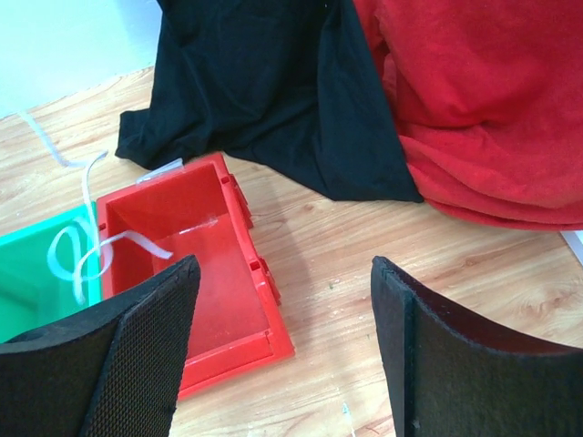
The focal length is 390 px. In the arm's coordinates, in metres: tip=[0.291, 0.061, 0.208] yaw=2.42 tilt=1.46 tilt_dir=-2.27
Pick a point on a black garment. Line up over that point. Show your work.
Black garment: at (269, 95)
Where the gripper would land: (339, 376)
Offset right in the picture ≈ -0.054 m
Offset up in the picture ≈ 0.266 m
Picture right, in the arm's axes = (cos(yaw), sin(yaw)) = (cos(2.42), sin(2.42)) = (-0.751, 0.661)
Picture up, in the arm's axes = (-sin(yaw), cos(yaw)) = (-0.661, -0.751)
Move = offset right × picture right + offset up × picture up = -0.054 × (-0.751, 0.661) + 0.266 × (-0.661, -0.751) = (-0.135, -0.235) m
New position = tip + move = (0.291, 0.061) + (-0.135, -0.235) = (0.156, -0.174) m
Distance to move = √((-0.135)² + (-0.235)²) = 0.271 m
Lined up before the move (within 0.02 m)? 0.271 ≥ 0.02, so no
